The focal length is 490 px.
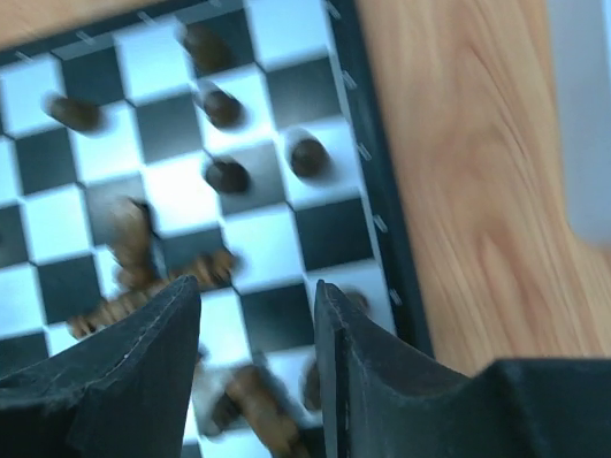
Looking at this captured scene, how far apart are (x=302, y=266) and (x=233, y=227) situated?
3.5cm

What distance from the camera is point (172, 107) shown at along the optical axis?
8.76 inches

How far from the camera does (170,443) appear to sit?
107 millimetres

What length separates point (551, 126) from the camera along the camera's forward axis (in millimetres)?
222

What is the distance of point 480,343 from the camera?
0.740ft

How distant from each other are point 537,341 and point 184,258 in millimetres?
161

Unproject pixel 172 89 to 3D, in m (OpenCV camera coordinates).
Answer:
(-0.061, -0.064, 0.223)

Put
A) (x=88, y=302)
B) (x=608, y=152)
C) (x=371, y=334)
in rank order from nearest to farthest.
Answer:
(x=371, y=334)
(x=608, y=152)
(x=88, y=302)

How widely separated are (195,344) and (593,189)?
15.9 centimetres

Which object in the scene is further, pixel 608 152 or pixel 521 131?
pixel 521 131

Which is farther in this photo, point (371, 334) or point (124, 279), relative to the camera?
point (124, 279)

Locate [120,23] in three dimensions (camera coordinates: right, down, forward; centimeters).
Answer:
(-8.7, -9.6, 22.5)

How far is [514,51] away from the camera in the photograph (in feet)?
0.733

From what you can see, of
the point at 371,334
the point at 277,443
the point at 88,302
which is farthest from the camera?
the point at 88,302

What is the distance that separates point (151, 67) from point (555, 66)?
7.04 inches

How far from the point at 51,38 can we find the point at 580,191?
0.247 meters

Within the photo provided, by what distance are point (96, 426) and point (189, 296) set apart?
2.55 inches

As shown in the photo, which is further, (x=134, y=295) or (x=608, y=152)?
(x=134, y=295)

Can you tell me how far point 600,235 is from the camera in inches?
7.89

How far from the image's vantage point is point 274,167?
0.715 feet

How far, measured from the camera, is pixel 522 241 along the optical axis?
0.224 metres

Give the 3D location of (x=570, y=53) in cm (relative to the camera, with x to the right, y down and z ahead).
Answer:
(10.6, -7.0, 20.4)

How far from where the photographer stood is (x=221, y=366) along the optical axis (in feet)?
0.723
